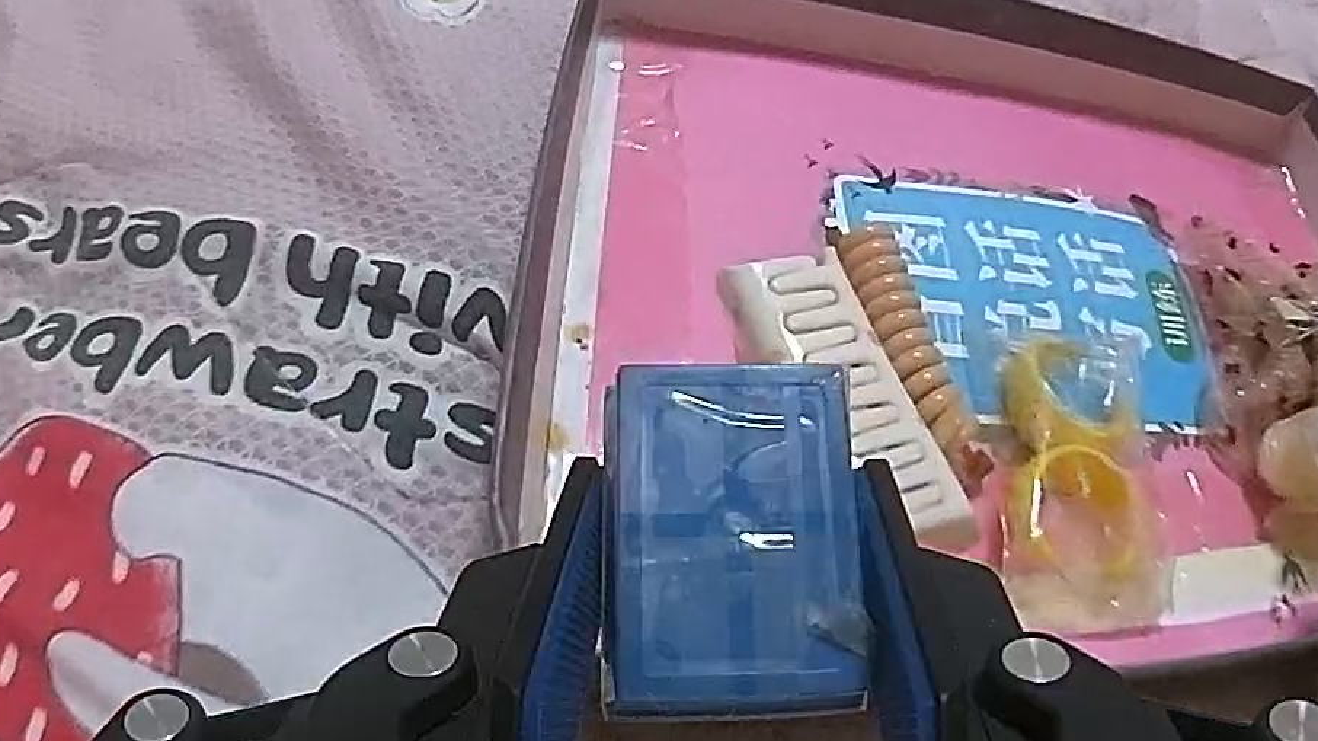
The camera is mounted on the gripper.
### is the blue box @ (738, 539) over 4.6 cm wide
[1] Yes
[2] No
2

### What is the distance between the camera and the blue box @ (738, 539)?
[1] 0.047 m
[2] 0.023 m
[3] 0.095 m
3

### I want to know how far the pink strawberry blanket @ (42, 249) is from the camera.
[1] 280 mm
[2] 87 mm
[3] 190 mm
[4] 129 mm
3

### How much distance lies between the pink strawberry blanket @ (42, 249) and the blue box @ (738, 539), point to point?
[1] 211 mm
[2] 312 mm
1

